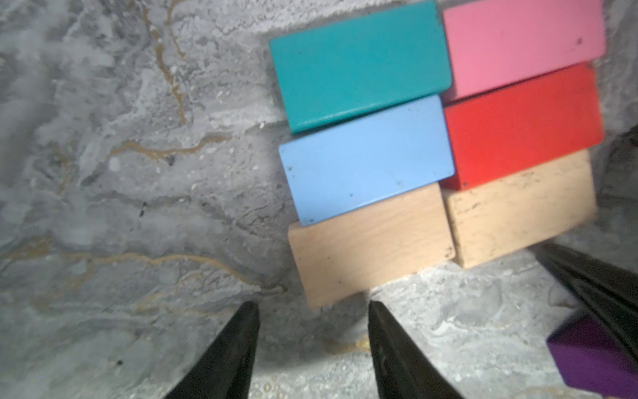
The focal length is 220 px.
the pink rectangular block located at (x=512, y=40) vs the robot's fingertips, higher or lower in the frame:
higher
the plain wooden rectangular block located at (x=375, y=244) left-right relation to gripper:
right
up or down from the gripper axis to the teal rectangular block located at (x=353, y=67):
up
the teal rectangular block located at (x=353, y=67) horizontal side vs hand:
right
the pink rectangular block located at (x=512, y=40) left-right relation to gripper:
right
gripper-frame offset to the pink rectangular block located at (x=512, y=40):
right: 7.1 cm, up: 9.6 cm and forward: 3.0 cm
